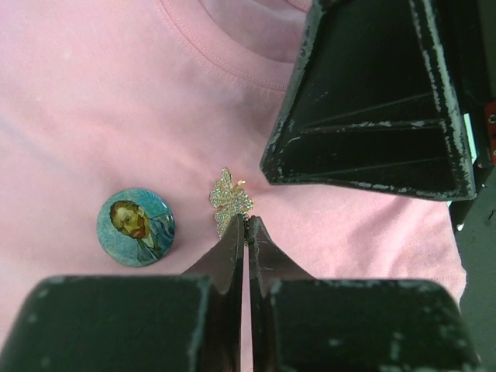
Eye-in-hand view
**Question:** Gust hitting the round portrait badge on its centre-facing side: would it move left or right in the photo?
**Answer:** left

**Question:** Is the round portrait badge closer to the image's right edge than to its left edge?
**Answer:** no

